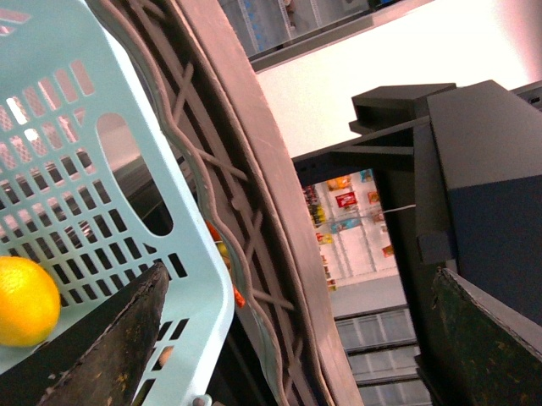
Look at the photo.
Measured against the claw, the lemon lies left.
Looking down the gripper's axis, the fingertips are behind the lemon by 4.5 inches.
